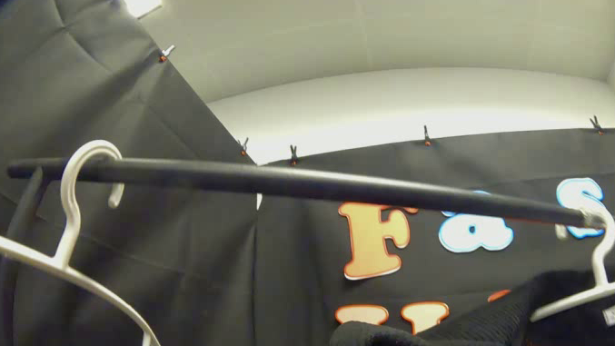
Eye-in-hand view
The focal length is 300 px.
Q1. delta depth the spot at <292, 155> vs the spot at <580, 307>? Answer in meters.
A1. 1.091

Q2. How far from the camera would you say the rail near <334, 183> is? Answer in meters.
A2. 0.154

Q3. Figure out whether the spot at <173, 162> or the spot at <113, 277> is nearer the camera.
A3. spot at <173, 162>

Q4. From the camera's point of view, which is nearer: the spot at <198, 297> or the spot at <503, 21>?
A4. spot at <198, 297>

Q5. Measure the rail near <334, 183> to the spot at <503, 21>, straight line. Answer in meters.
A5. 2.205

